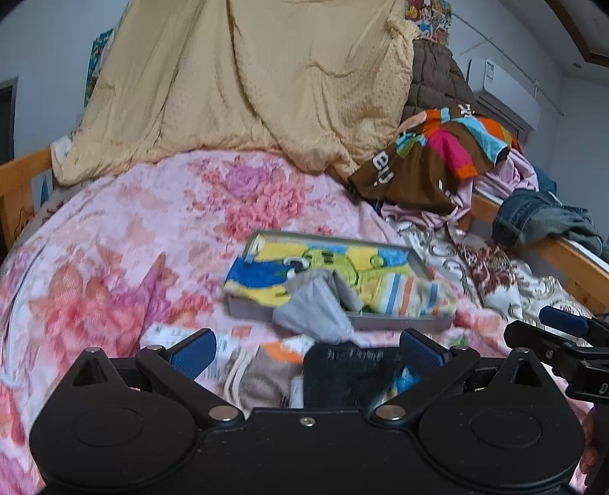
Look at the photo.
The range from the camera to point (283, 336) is 0.373 metres.
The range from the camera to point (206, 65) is 0.775 metres.
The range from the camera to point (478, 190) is 0.681 metres.
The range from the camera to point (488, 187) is 0.670 metres.
